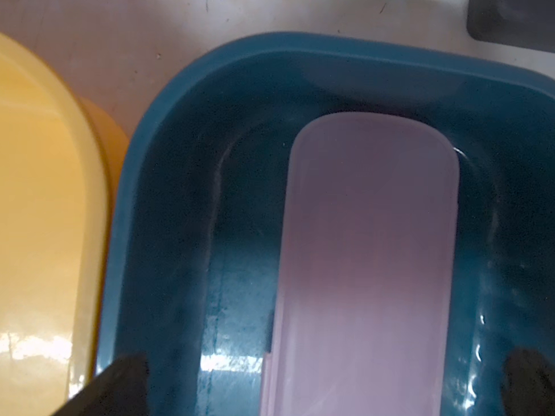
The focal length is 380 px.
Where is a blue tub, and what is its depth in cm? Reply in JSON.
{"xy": [548, 197], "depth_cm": 16.2}
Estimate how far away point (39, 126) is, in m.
0.17
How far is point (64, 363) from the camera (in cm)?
16.8
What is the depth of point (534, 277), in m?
0.17
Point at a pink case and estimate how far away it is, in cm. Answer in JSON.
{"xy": [354, 363], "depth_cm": 16.6}
